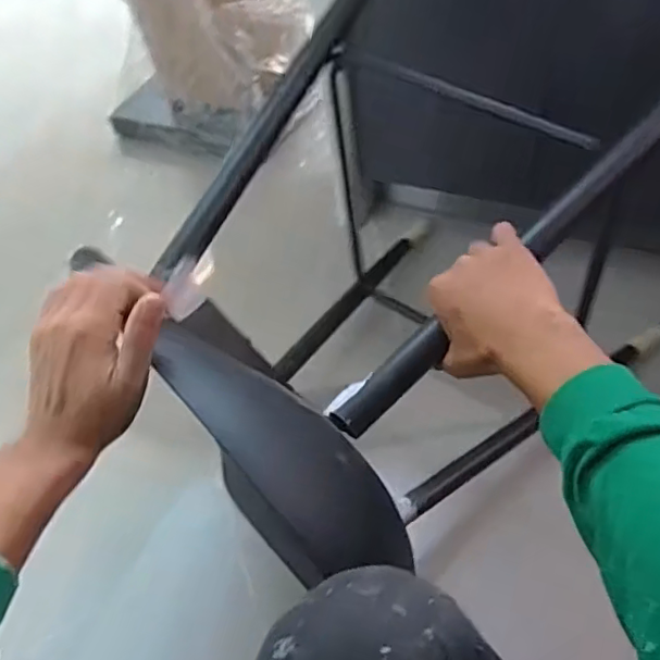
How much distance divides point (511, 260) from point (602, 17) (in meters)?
0.586

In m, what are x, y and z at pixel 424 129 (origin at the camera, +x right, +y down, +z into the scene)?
(0.171, -0.341, 1.172)

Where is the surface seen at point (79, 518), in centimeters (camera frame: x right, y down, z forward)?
(-30.1, 23.3, 78.1)

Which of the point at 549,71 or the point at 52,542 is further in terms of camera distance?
the point at 549,71

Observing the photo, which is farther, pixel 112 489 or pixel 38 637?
pixel 112 489

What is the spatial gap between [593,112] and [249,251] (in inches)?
22.78

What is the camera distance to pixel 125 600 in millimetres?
765

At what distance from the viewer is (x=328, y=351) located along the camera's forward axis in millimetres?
948

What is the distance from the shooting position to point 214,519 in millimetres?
826

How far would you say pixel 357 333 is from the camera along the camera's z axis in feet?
3.216

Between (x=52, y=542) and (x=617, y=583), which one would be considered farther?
(x=52, y=542)

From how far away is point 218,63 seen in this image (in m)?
1.325

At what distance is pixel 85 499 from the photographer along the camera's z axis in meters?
0.790

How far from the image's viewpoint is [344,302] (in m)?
0.999

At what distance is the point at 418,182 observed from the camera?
1.237m

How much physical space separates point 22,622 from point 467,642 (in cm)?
58.1

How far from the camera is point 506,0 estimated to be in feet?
2.957

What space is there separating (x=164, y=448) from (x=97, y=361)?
0.413m

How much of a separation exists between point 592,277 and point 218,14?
0.916m

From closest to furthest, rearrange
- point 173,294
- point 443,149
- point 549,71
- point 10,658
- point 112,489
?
point 173,294 → point 10,658 → point 112,489 → point 549,71 → point 443,149

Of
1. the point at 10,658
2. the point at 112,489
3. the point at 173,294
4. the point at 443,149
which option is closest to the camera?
the point at 173,294

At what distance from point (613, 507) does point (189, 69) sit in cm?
124.5

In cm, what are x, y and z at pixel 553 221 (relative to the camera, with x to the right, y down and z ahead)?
(18.7, -8.7, 53.6)
